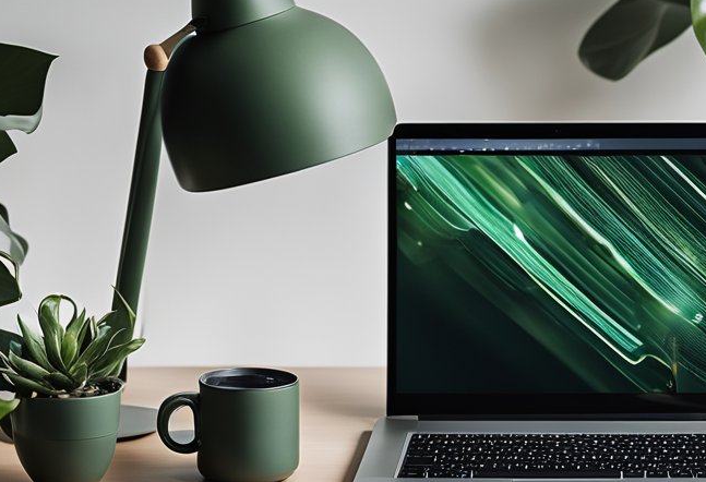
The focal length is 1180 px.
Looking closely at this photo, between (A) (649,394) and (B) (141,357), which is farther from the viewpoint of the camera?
(B) (141,357)

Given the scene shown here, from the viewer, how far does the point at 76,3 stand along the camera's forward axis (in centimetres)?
159

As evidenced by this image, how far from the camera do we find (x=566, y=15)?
154 centimetres

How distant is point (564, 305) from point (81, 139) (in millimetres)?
730

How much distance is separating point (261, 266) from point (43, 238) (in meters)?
0.30

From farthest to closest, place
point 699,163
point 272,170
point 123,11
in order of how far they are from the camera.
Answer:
point 123,11
point 699,163
point 272,170

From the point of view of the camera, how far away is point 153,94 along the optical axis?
1.24 metres

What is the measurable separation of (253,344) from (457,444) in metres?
0.57

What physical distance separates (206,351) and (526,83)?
0.57 meters

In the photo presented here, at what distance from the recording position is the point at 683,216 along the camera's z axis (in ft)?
3.98

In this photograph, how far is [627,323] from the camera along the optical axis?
1219 millimetres

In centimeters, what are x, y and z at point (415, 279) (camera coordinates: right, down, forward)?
(7, 4, 125)

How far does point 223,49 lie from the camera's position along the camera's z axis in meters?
1.03

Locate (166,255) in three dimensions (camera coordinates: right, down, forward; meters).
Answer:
(-0.25, 0.02, 1.63)

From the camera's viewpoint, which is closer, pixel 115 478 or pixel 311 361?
pixel 115 478

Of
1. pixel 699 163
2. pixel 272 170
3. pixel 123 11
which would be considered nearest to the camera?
pixel 272 170

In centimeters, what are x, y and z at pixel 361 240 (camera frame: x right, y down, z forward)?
(1, 0, 161)

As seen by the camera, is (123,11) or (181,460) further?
(123,11)

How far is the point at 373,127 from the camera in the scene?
1.03 m

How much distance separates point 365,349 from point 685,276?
0.55 m

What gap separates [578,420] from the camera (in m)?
1.22

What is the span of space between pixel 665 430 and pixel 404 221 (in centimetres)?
35

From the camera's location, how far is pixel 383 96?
3.45ft
